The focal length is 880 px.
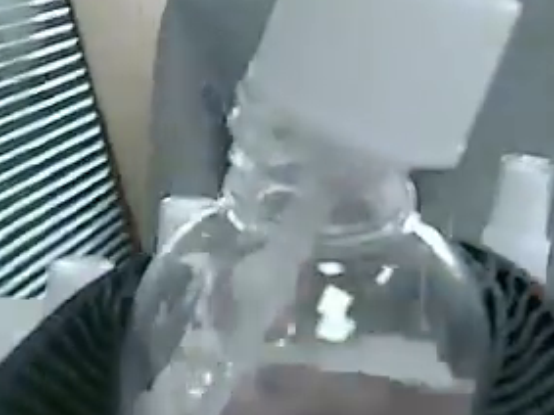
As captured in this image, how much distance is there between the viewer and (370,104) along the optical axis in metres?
0.088

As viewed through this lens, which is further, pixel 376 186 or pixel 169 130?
pixel 169 130

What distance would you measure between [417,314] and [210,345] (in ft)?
0.080

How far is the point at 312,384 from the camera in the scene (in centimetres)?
10.2

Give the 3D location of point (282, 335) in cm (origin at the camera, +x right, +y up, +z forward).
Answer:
(0.1, -1.4, 10.1)

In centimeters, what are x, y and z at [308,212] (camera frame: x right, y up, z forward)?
(0.3, -0.1, 9.8)

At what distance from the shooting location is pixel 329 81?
0.289 feet

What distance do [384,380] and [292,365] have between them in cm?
1.1

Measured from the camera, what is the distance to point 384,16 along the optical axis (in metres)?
0.085

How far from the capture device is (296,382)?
102 mm

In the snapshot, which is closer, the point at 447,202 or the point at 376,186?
the point at 376,186

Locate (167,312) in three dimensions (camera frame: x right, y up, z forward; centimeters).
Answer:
(-1.3, -1.3, 10.8)

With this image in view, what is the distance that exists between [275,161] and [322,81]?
12 millimetres

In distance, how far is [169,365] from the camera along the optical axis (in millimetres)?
107

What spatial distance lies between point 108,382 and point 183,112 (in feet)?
1.625

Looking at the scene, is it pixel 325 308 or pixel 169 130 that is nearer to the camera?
pixel 325 308

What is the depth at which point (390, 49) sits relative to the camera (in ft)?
0.282

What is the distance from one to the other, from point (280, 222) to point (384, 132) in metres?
0.017

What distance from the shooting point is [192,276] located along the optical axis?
0.350 ft

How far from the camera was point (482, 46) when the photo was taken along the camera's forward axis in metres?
0.087

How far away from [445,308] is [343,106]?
0.031 metres
